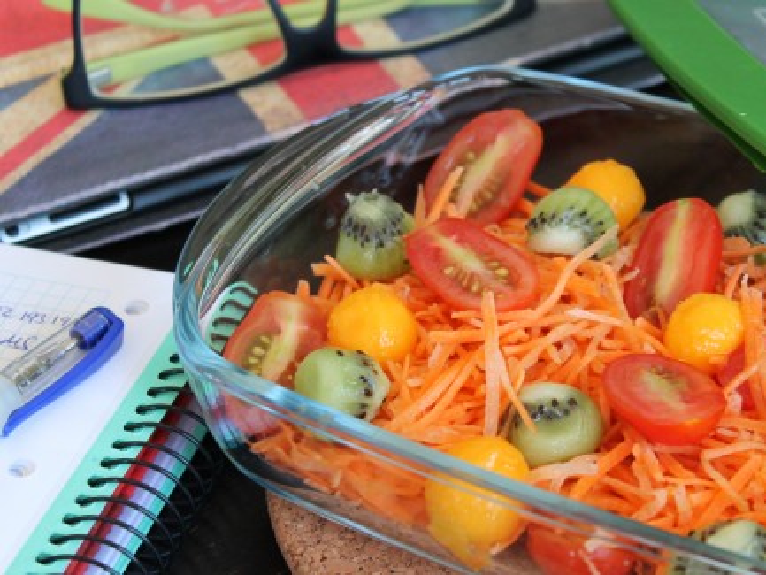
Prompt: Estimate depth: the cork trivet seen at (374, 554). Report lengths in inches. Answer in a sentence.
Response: Measured from the camera, the cork trivet seen at (374, 554) is 15.1 inches away.

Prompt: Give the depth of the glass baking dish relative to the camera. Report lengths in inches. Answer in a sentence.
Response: The glass baking dish has a depth from the camera of 18.1 inches.

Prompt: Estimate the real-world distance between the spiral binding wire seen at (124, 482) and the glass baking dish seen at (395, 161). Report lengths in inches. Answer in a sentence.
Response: Taking depth into account, the spiral binding wire seen at (124, 482) and the glass baking dish seen at (395, 161) are 4.4 inches apart.

